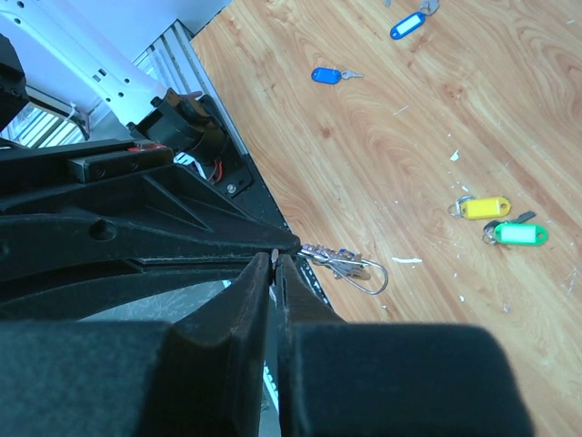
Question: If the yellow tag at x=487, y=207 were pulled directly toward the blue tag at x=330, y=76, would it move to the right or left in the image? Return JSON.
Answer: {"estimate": "left"}

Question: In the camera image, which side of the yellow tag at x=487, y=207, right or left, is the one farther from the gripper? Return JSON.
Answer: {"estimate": "right"}

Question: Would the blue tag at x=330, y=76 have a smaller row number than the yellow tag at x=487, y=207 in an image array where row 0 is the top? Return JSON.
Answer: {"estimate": "yes"}

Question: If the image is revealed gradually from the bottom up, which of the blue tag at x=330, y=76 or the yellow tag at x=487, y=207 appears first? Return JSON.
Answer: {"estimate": "the yellow tag"}

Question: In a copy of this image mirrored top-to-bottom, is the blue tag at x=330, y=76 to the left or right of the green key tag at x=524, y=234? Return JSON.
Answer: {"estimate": "left"}

